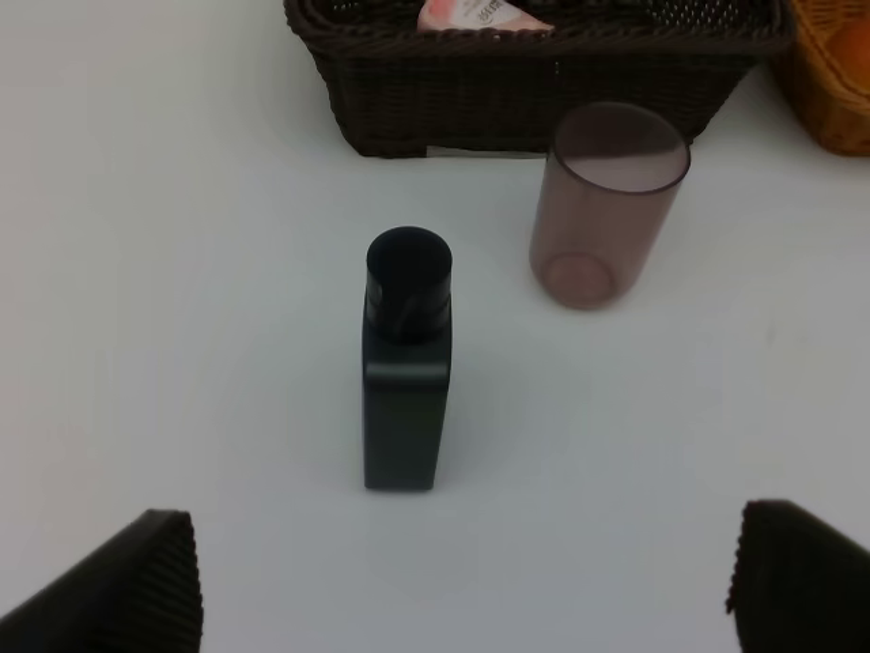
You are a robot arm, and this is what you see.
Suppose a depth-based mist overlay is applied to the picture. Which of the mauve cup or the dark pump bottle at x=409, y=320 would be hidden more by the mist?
the mauve cup
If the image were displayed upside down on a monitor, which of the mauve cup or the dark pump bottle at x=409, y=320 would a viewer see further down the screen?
the mauve cup
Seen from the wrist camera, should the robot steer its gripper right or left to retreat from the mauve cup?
left
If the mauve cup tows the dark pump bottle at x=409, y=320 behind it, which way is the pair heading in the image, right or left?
right
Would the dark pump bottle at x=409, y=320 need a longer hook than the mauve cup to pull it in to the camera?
no
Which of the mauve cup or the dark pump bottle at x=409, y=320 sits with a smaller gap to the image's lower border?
the dark pump bottle
